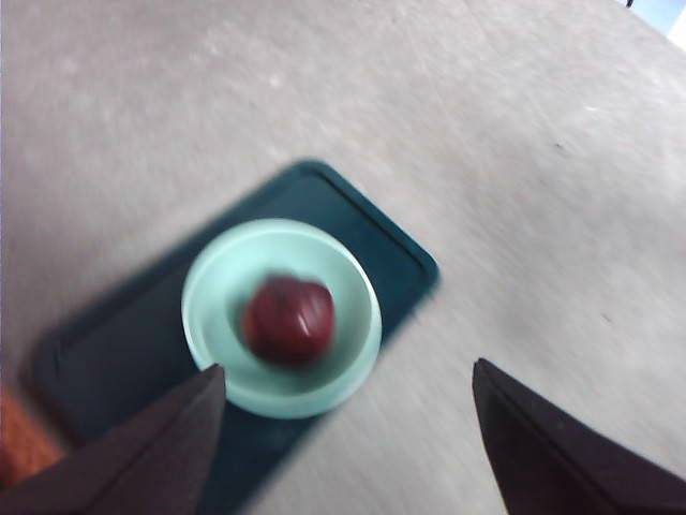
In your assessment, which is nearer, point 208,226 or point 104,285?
point 104,285

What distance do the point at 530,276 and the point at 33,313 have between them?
38.7 cm

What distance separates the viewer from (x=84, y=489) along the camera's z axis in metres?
0.072

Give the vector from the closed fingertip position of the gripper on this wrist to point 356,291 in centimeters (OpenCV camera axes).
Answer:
(0.3, -0.7, 21.4)

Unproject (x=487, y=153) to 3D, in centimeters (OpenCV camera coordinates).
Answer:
(13.9, -10.7, 49.9)

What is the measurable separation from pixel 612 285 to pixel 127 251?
1.378 feet

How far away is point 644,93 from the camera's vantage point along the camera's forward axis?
0.624 m

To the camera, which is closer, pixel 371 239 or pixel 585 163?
pixel 371 239

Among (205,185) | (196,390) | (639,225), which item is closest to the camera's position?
(196,390)

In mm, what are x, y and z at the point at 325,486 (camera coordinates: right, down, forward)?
(-17, 147, 315)

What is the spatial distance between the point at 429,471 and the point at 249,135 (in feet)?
1.019

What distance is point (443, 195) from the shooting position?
0.458m

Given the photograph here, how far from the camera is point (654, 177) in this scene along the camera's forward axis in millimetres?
547

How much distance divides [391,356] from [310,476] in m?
0.103

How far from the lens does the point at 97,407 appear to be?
0.983ft

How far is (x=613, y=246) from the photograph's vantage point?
0.481 metres

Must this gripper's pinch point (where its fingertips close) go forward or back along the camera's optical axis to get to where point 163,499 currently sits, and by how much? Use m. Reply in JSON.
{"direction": "back", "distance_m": 0.032}

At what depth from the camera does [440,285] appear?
409mm

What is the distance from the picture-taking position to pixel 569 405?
15.18 inches

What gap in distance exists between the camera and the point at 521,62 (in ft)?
1.933

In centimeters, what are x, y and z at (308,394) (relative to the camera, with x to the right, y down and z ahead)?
(-2.6, 8.3, 29.8)

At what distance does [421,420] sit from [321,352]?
0.312 feet

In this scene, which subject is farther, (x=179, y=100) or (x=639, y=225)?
(x=639, y=225)

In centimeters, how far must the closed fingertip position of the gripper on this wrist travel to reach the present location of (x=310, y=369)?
21.1

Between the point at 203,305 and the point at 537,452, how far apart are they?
0.836 feet

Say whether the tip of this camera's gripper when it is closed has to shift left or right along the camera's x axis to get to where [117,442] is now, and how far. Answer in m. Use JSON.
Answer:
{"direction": "left", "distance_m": 0.042}

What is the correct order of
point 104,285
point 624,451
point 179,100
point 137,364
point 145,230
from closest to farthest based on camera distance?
point 624,451
point 137,364
point 104,285
point 145,230
point 179,100
